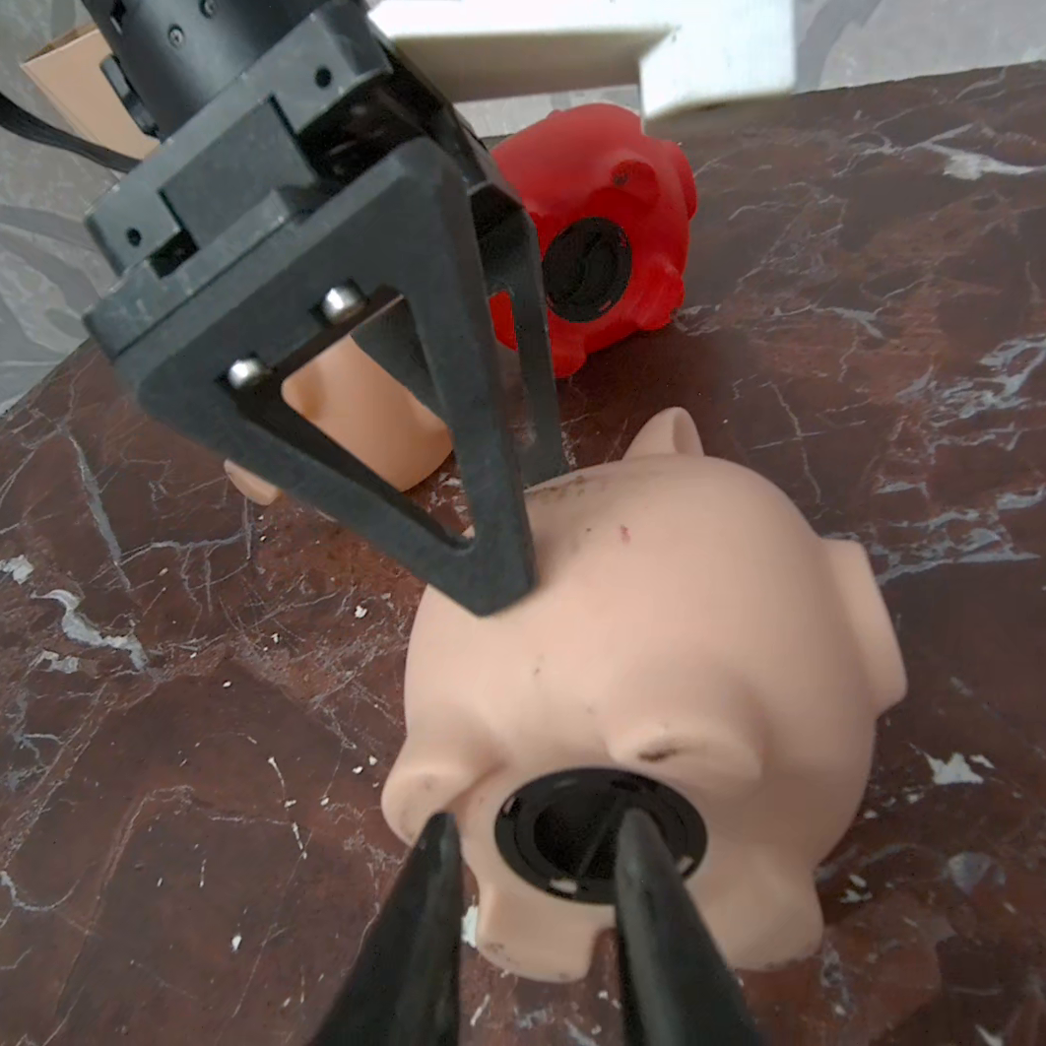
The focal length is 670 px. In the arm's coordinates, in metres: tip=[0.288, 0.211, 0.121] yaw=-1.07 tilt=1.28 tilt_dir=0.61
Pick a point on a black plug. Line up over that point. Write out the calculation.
Black plug: pixel (558, 834)
Spot straight below the gripper: (686, 999)
Error right in the image ≈ -0.008 m
Error up in the image ≈ 0.012 m
Image right, in the arm's axes = (cos(yaw), sin(yaw)) = (cos(-1.07), sin(-1.07)) = (0.480, -0.877)
Image up, in the arm's axes = (-sin(yaw), cos(yaw)) = (0.877, 0.480)
Move = error right × image right + error up × image up = -0.008 × (0.480, -0.877) + 0.012 × (0.877, 0.480) = (0.007, 0.013) m
Target = tip + move = (0.288, 0.211) + (0.007, 0.013) = (0.295, 0.224) m
Distance to move = √(0.007² + 0.013²) = 0.015 m
Lined up to begin with (within 0.02 m)? 0.015 < 0.02, so yes
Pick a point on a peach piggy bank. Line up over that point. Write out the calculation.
Peach piggy bank: pixel (651, 644)
Spot straight below the gripper: (686, 999)
Error right in the image ≈ 0.018 m, after correcting for the viewing angle (in raw pixels, the point is left of the landing spot)
Error up in the image ≈ 0.033 m
Image right, in the arm's axes = (cos(yaw), sin(yaw)) = (cos(-1.07), sin(-1.07)) = (0.480, -0.877)
Image up, in the arm's axes = (-sin(yaw), cos(yaw)) = (0.877, 0.480)
Move = error right × image right + error up × image up = 0.018 × (0.480, -0.877) + 0.033 × (0.877, 0.480) = (0.038, 0.000) m
Target = tip + move = (0.288, 0.211) + (0.038, 0.000) = (0.326, 0.211) m
Distance to move = √(0.038² + 0.000²) = 0.038 m
Lined up to begin with (within 0.02 m)? 0.038 ≥ 0.02, so no
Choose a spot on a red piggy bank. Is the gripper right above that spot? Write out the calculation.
Red piggy bank: pixel (591, 171)
Spot straight below the gripper: (686, 999)
Error right in the image ≈ 0.018 m, after correcting for the viewing angle (in raw pixels, the point is left of the landing spot)
Error up in the image ≈ 0.242 m
Image right, in the arm's axes = (cos(yaw), sin(yaw)) = (cos(-1.07), sin(-1.07)) = (0.480, -0.877)
Image up, in the arm's axes = (-sin(yaw), cos(yaw)) = (0.877, 0.480)
Move = error right × image right + error up × image up = 0.018 × (0.480, -0.877) + 0.242 × (0.877, 0.480) = (0.221, 0.100) m
Target = tip + move = (0.288, 0.211) + (0.221, 0.100) = (0.509, 0.311) m
Distance to move = √(0.221² + 0.100²) = 0.243 m
Lined up (within 0.02 m)? 0.243 ≥ 0.02, so no
